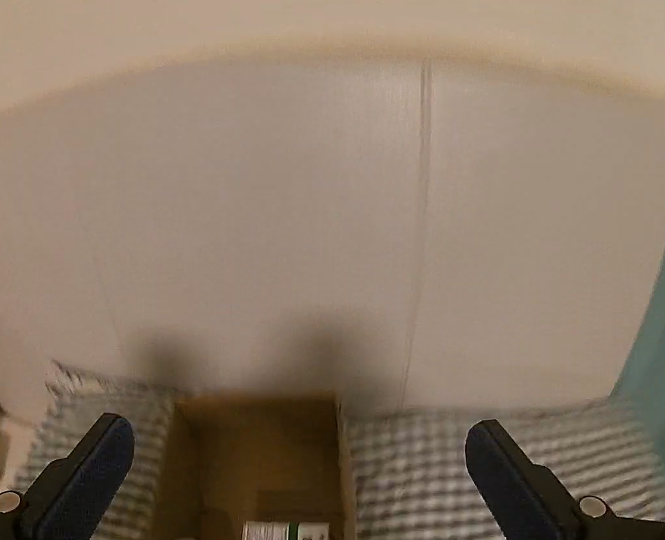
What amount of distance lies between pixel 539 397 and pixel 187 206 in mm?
511

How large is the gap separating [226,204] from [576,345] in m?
0.456

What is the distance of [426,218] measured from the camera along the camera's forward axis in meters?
0.394

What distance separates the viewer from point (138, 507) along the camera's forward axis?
1.194 feet

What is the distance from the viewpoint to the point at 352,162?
37.5 cm

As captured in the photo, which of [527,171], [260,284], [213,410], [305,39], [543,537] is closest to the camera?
[543,537]

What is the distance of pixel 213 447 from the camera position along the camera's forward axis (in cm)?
43.8

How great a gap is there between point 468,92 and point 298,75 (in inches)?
6.18

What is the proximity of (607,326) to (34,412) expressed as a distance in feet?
3.355

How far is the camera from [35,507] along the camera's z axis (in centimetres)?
5.3

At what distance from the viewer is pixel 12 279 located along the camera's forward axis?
1.559ft

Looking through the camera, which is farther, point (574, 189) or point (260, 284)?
point (260, 284)

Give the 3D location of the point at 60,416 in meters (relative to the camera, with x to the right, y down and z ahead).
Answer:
(-0.390, 0.205, 0.450)

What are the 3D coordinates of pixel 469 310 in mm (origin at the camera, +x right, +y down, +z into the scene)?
(156, 44, 434)

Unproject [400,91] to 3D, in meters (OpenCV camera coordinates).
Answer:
(0.065, -0.165, 0.340)

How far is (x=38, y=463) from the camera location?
15.19 inches

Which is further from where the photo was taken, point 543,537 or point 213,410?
point 213,410

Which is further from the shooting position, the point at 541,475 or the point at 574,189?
the point at 574,189

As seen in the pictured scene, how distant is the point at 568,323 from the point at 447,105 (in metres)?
0.294

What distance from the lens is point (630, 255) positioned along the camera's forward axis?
38.1 centimetres

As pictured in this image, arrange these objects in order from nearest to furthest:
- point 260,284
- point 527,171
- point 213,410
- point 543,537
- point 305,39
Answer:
1. point 543,537
2. point 305,39
3. point 527,171
4. point 213,410
5. point 260,284

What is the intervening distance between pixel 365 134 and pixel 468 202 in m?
0.122

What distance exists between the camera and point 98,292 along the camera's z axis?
470 mm
